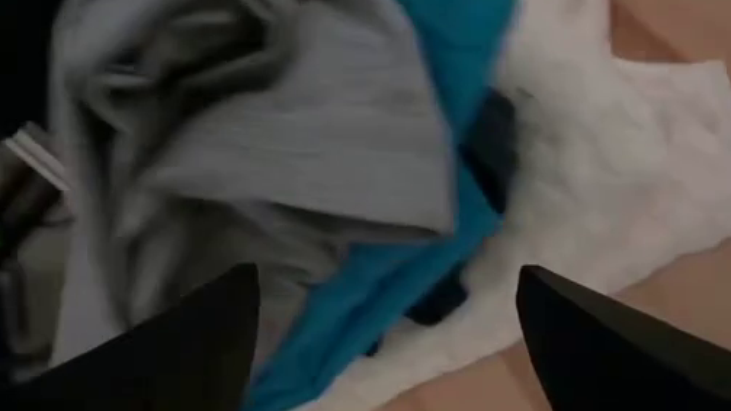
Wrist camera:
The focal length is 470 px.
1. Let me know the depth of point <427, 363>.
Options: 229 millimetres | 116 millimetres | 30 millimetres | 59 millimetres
229 millimetres
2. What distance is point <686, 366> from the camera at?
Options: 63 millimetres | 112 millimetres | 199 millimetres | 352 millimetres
63 millimetres
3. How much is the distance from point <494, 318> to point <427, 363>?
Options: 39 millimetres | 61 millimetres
39 millimetres
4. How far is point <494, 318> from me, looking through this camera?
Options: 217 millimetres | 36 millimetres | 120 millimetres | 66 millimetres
217 millimetres
